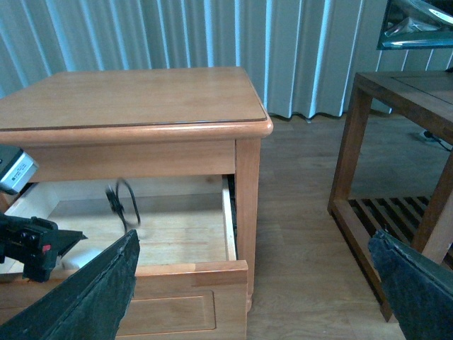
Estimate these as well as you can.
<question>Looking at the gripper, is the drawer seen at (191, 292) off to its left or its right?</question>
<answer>Left</answer>
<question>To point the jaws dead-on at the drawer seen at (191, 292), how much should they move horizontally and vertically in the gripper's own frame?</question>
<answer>Left: 4.7cm; down: 19.5cm</answer>
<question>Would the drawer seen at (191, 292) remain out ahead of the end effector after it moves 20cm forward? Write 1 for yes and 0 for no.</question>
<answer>0</answer>
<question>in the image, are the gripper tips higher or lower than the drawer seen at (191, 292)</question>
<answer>Higher</answer>
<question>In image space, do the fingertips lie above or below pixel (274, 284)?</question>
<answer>Above</answer>
